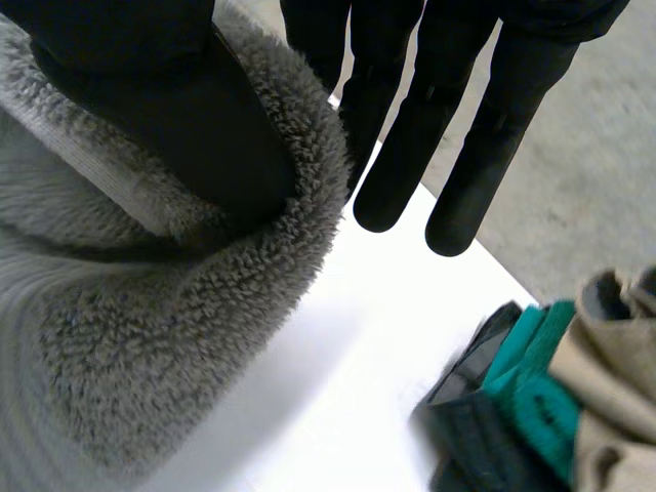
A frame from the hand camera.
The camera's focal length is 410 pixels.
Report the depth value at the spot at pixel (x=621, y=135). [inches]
20.6
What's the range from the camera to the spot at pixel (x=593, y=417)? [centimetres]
22.5
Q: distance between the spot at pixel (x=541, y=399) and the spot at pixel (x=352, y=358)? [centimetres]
13.9
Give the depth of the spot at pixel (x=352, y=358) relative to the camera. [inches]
12.8
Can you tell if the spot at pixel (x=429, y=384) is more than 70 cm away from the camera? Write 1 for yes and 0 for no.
0
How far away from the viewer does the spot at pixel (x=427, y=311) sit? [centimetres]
43.1
